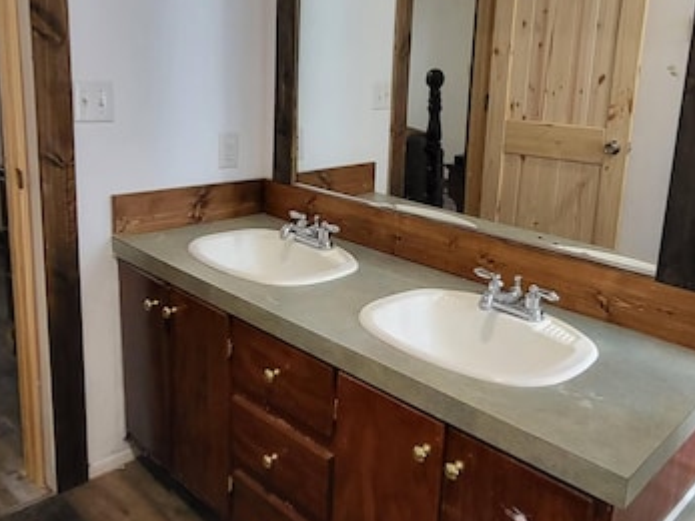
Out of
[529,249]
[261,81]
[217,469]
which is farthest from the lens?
[261,81]

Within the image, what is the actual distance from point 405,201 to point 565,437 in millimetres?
1027

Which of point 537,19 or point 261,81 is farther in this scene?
point 261,81

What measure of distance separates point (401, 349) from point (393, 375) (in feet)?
0.27

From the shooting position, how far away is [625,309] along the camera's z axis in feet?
4.69

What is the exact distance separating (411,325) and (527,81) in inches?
27.8

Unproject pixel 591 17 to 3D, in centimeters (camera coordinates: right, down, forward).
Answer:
(59, -59, 144)

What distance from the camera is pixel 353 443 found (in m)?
1.40

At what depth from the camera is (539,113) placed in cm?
160

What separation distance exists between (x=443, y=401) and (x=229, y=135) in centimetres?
137

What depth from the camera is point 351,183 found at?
2105 mm

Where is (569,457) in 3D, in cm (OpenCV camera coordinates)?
(35, 30, 101)

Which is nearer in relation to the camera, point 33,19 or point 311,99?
point 33,19

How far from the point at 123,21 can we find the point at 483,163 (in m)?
1.14

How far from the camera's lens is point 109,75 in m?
1.87

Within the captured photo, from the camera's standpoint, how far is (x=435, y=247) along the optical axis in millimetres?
1794

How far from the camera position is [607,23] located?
1413 mm

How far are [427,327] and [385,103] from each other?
795mm

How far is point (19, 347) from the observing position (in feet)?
6.87

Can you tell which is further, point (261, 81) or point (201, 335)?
point (261, 81)

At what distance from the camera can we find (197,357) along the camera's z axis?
181 cm

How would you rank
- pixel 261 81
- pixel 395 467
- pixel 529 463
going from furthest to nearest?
pixel 261 81 → pixel 395 467 → pixel 529 463

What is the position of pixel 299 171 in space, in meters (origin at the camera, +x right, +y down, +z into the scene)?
(-0.17, -0.32, 2.23)
